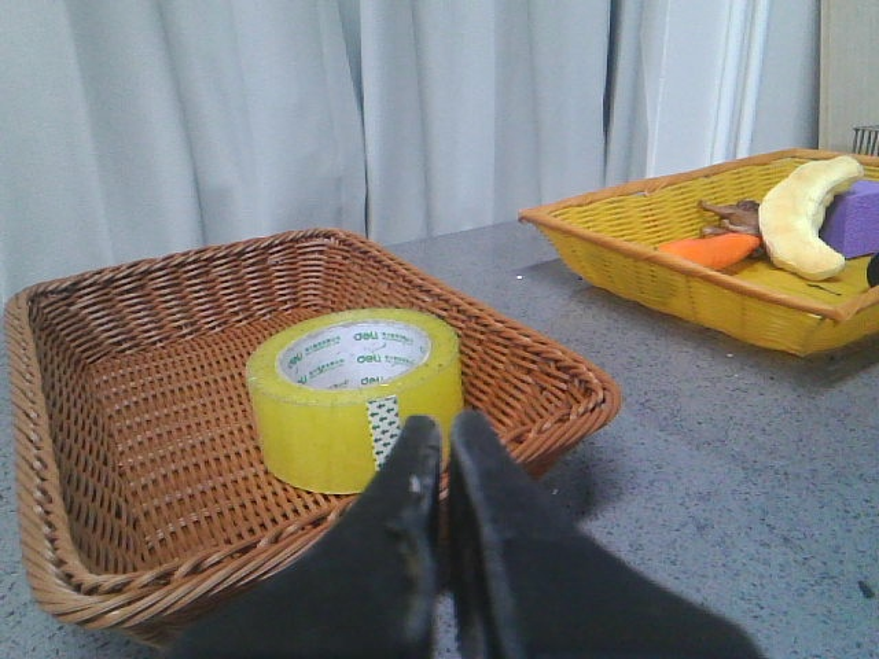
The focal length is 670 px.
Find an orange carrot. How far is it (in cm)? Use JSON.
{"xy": [721, 250], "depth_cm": 57.2}
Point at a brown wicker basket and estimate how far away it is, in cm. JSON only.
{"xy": [154, 511], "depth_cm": 32.1}
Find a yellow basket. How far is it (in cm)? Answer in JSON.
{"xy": [791, 309], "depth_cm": 40.4}
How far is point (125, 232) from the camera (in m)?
0.602
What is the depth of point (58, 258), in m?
0.584
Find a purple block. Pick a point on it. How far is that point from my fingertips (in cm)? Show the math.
Where the fingertips would meet: pixel (438, 494), depth ~ 11.6 cm
Purple block: pixel (849, 229), depth ~ 61.2 cm
Ahead = object depth - fingertip depth = 61.2 - 11.6 = 49.6 cm
Right of the fingertips ~ 36.7 cm
Down from the fingertips ~ -9.7 cm
Total distance = sqrt(ahead**2 + right**2 + down**2) = sqrt(49.6**2 + 36.7**2 + (-9.7)**2) = 62.5 cm
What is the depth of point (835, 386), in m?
0.431
